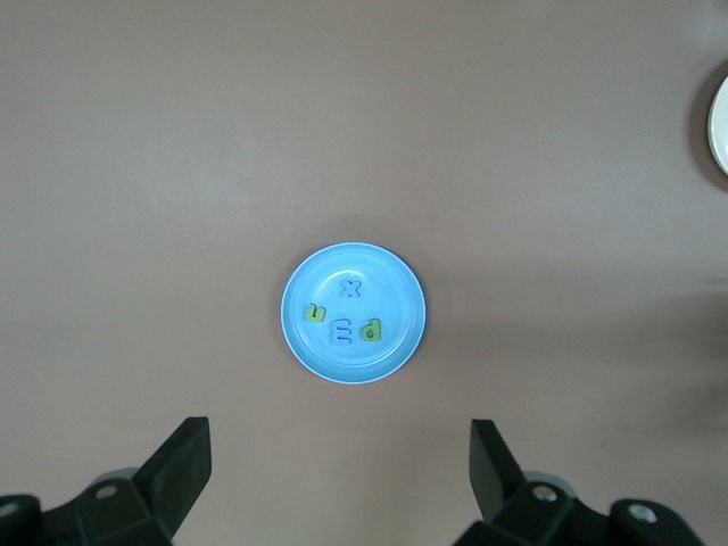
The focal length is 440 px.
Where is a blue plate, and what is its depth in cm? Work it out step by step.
Position in the image: (353, 307)
Opposite edges: (281, 313), (424, 313)
Size in pixels = 424 - 281 = 143 px
Real size: about 19.9 cm
Distance = focal length * real size / size in pixels = 440 * 19.9 / 143 = 61.2 cm
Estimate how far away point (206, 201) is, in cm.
61.0
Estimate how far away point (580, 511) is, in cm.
10.4
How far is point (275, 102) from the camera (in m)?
0.597
